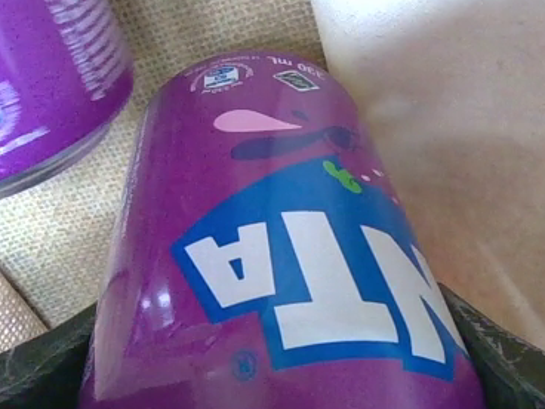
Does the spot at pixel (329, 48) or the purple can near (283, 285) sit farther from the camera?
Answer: The spot at pixel (329, 48).
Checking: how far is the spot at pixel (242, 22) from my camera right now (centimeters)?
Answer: 15.7 cm.
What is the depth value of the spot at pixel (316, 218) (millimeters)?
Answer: 100 mm.
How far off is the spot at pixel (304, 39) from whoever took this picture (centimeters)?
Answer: 16.1 cm.
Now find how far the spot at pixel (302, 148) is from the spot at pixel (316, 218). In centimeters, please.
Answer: 2.1 cm.
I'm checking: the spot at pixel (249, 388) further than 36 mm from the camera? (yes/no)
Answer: Yes.
